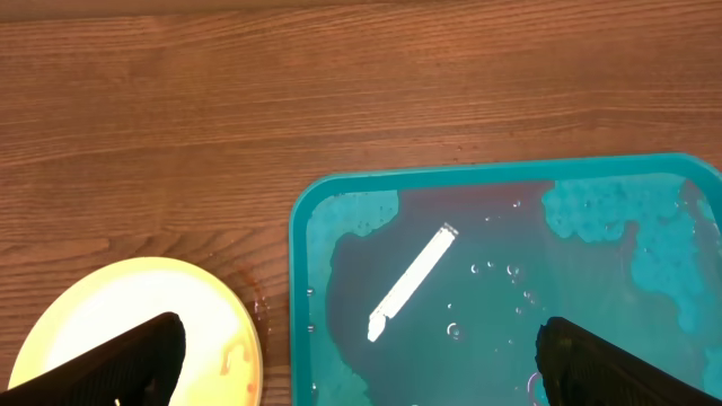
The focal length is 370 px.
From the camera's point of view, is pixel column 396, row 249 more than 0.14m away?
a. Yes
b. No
a. Yes

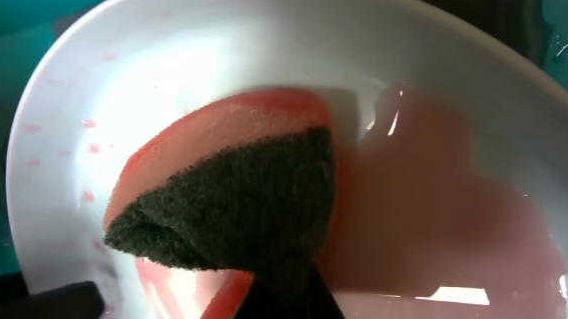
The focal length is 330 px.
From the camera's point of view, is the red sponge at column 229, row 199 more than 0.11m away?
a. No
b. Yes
a. No

